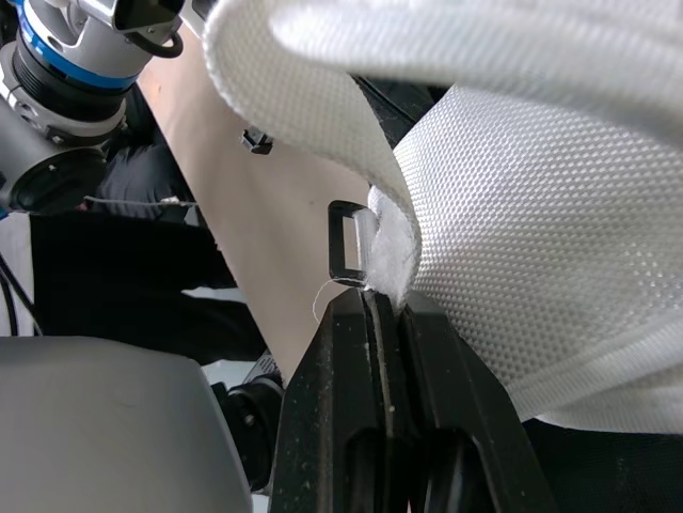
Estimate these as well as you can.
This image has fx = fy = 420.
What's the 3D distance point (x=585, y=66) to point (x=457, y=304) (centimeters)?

5.1 cm

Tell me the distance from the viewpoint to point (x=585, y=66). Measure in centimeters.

7.4 cm

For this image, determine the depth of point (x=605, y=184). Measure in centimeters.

7.6 cm

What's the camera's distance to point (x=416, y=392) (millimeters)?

61 mm

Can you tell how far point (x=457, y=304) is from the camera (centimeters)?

9.0 cm

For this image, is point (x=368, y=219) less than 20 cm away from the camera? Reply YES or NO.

YES

